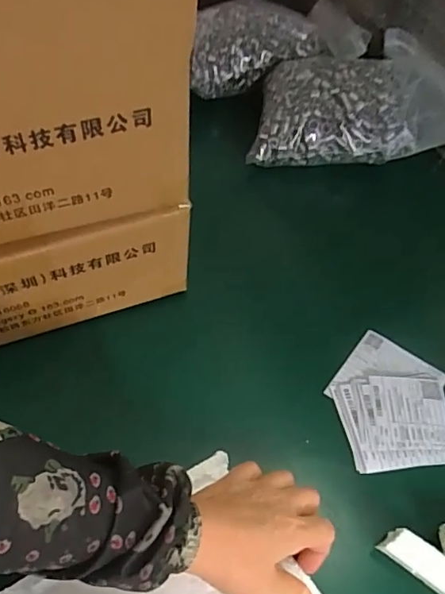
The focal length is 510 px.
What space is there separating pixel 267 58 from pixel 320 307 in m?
0.287

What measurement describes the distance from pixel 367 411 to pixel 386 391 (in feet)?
0.088

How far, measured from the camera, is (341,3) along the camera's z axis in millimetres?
715

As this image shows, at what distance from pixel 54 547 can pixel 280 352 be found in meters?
0.490

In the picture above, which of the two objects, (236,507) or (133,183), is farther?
(133,183)

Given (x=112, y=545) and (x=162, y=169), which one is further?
(x=162, y=169)

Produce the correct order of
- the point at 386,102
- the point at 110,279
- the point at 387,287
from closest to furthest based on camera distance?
the point at 110,279 → the point at 386,102 → the point at 387,287

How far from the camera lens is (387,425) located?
16.56 inches

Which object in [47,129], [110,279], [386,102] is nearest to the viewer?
[47,129]

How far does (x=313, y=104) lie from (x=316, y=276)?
193 millimetres

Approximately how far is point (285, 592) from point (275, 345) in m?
0.394

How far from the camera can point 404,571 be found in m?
0.355

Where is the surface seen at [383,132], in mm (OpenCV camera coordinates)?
(159, -159, 573)

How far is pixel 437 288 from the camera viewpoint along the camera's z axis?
630mm

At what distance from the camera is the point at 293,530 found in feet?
1.019

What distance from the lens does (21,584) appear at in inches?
11.88

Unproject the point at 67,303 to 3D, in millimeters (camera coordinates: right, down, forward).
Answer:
(-129, 7, 421)

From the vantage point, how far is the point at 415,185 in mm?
620

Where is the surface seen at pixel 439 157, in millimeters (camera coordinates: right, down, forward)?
(231, -142, 614)

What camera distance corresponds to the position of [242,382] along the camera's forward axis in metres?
0.692

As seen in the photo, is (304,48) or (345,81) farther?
(304,48)

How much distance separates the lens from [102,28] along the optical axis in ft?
0.872

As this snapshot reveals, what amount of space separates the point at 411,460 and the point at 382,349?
0.104 meters
